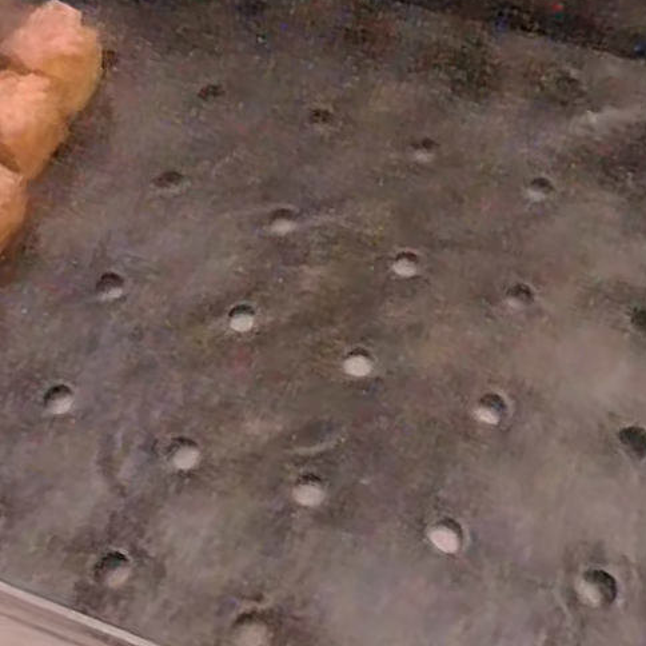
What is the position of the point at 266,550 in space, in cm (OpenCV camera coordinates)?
(-2.5, 10.0, 40.4)

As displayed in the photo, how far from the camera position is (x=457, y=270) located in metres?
0.47

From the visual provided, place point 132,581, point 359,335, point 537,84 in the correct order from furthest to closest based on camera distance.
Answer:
point 537,84 → point 359,335 → point 132,581

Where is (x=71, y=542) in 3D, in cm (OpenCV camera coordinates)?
(-11.2, 9.7, 40.2)

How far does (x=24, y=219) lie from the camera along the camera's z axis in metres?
0.46

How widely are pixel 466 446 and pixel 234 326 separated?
129 mm

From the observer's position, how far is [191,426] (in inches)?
17.08

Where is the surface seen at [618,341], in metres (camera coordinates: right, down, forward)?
(0.145, 0.008, 0.451)

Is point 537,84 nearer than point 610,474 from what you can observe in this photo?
No

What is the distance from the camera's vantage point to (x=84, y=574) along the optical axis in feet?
1.30

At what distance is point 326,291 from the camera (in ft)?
1.54

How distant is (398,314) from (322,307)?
39 millimetres

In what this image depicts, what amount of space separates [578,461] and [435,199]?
160 millimetres

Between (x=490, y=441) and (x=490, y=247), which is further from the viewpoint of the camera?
(x=490, y=247)

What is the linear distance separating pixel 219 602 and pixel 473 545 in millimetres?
114

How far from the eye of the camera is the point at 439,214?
0.49m

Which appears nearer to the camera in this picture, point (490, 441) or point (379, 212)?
point (490, 441)

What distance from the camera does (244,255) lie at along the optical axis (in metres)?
0.48

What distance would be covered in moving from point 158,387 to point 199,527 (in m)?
0.07

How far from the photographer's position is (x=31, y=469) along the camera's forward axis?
420 millimetres

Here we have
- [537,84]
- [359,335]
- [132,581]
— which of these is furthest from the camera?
[537,84]

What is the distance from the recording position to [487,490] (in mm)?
421

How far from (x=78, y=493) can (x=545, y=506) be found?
212 mm
